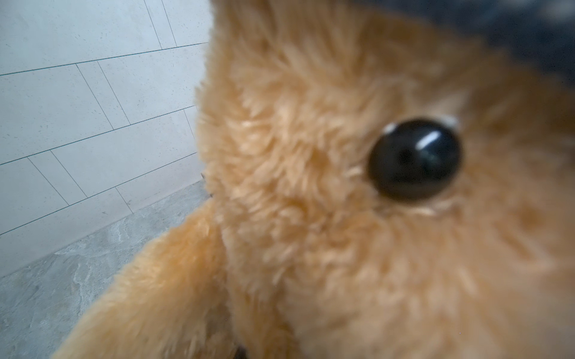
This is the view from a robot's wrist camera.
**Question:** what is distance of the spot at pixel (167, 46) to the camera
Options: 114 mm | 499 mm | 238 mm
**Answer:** 499 mm

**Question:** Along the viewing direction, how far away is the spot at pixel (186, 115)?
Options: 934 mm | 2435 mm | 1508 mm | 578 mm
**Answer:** 578 mm

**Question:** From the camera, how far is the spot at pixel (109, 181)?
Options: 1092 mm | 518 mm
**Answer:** 518 mm

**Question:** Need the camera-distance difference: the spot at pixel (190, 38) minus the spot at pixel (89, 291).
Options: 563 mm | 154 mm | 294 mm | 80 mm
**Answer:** 154 mm

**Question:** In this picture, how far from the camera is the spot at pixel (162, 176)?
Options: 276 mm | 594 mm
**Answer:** 594 mm

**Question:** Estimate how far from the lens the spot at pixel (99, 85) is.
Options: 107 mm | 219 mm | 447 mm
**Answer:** 447 mm

